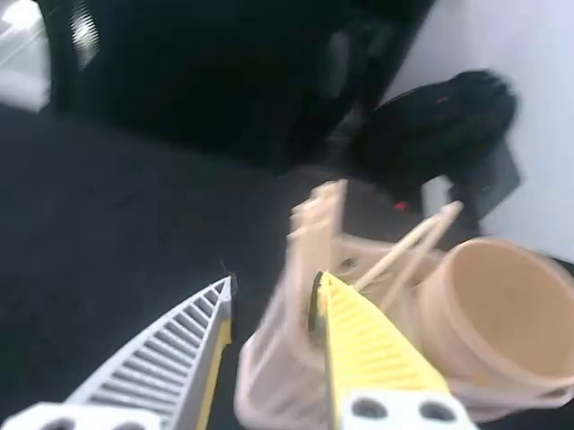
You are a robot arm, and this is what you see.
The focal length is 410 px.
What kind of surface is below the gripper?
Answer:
A dark, plain surface
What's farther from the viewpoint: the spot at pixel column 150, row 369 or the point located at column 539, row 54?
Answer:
point located at column 539, row 54
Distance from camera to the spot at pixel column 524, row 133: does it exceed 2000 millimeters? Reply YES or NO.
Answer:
NO
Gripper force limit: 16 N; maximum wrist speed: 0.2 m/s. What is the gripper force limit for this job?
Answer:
The gripper force limit is 16 N.
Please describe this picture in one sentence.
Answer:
A gripper with ribbed, yellow-faced fingers reaches toward a pale container holding thin sticks and a round cup-like object, with blurry dark things behind.
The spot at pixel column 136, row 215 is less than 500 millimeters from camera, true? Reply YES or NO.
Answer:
YES
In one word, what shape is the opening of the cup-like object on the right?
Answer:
Round
